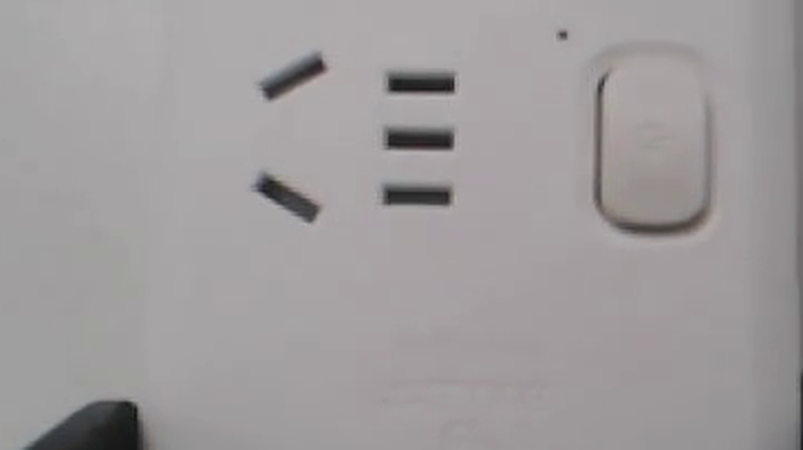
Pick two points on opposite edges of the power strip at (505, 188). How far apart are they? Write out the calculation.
Physical size ≈ 6.6 cm
Endpoints: (179, 188), (797, 188)
Apparent size = 797 - 179 = 618 px
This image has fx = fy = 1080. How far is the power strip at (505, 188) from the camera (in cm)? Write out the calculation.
Depth = focal length · physical size / apparent size = 1080 · 6.6 / 618 = 11.5 cm
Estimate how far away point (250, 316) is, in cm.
11.3
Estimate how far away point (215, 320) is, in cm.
11.4
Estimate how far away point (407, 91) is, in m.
0.12
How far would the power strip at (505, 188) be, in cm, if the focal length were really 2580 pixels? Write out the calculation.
Depth = focal length · physical size / apparent size = 2580 · 6.6 / 618 = 27.6 cm
